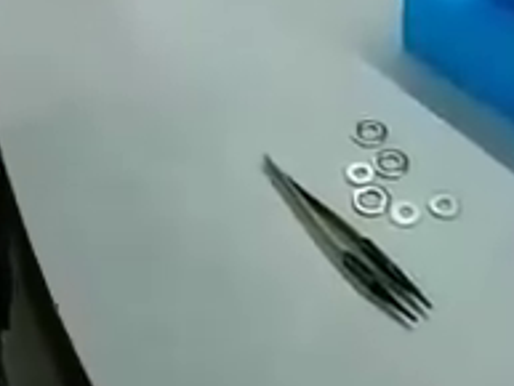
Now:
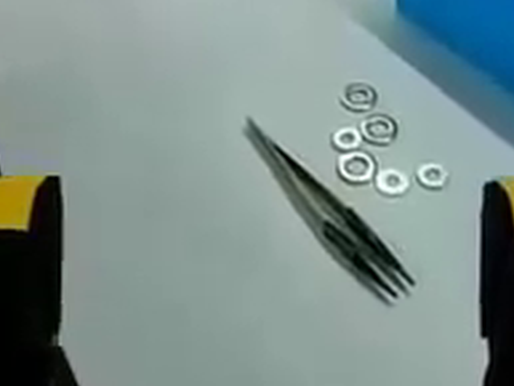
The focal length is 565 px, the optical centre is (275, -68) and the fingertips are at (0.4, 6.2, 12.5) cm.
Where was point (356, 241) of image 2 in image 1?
[374, 269]
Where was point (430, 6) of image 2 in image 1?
[435, 44]
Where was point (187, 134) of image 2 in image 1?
[199, 171]
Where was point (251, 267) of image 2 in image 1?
[272, 297]
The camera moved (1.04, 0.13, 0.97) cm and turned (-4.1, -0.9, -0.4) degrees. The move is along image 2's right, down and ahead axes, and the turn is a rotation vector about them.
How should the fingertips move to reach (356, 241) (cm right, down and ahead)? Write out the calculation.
Same point in image 1: (374, 269)
Lens distortion: too large to triangulate
Depth by eye ≈ 21.8 cm
Right of the camera ≈ 3.6 cm
Down from the camera ≈ 13.5 cm
Offset = (right, down, depth) − fingertips = (3.6, 13.5, 21.8) − (0.4, 6.2, 12.5) = (3.2, 7.3, 9.3) cm
Is that point where the fingertips would close? no
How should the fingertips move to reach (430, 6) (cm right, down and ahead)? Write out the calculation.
Same point in image 1: (435, 44)
Lens distortion: too large to triangulate
Depth by eye ≈ 33.0 cm
Right of the camera ≈ 9.4 cm
Down from the camera ≈ 4.5 cm
Offset = (right, down, depth) − fingertips = (9.4, 4.5, 33.0) − (0.4, 6.2, 12.5) = (9.0, -1.7, 20.5) cm
Is that point where the fingertips would close? no
